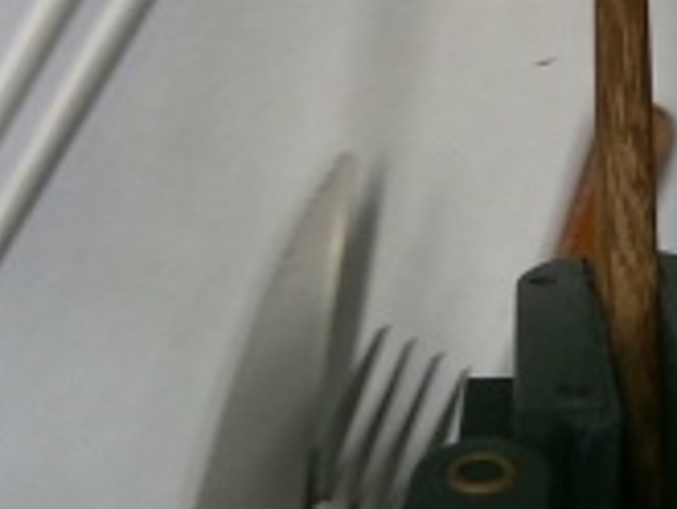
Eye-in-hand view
Is pixel (x=88, y=88) nearer the camera than the white fork at (x=379, y=408), or is it the reverse? white fork at (x=379, y=408)
What's the depth to pixel (x=112, y=43) in centimetres? Roughly is fine. Number only. 21
What's the range from the camera to pixel (x=359, y=219) in centimetres? Roughly is fine. Number only. 19
